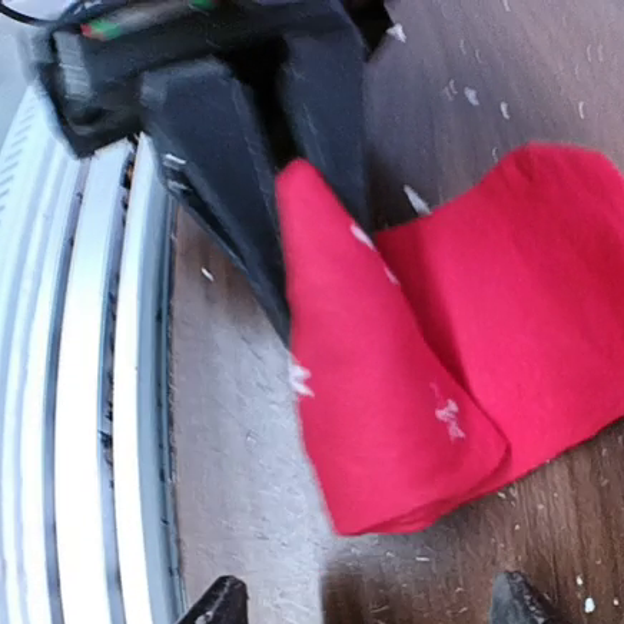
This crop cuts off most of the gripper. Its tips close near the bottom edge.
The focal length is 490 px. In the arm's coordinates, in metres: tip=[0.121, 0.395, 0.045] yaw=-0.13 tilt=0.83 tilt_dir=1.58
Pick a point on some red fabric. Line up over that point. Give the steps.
Red fabric: at (518, 332)
Going straight down, the gripper lands at: (386, 586)
Offset right in the picture ≈ 0.041 m
Offset up in the picture ≈ 0.067 m
Picture right, in the arm's axes = (cos(yaw), sin(yaw)) = (cos(-0.13), sin(-0.13)) = (0.992, -0.130)
Picture up, in the arm's axes = (-sin(yaw), cos(yaw)) = (0.130, 0.992)
Move = offset right * picture right + offset up * picture up = 0.041 * (0.992, -0.130) + 0.067 * (0.130, 0.992) = (0.049, 0.061) m
Target = tip + move = (0.121, 0.395) + (0.049, 0.061) = (0.170, 0.456) m
Length of the move = sqrt(0.049^2 + 0.061^2) = 0.078 m
Lined up before moving (within 0.02 m)? 0.078 >= 0.02, so no
